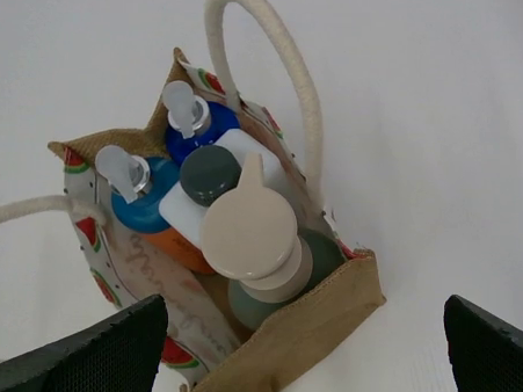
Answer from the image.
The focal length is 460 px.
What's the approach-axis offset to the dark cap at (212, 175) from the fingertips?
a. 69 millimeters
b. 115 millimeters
b

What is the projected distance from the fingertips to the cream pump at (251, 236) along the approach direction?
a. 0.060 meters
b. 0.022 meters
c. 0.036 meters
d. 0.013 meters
a

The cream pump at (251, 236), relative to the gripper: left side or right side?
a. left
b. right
a

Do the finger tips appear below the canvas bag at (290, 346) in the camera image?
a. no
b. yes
a

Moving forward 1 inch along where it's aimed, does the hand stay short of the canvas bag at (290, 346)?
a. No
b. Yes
b

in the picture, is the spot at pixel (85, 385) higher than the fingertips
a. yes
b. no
b

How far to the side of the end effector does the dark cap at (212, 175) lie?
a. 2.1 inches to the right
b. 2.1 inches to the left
b

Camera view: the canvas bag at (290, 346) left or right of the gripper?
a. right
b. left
b

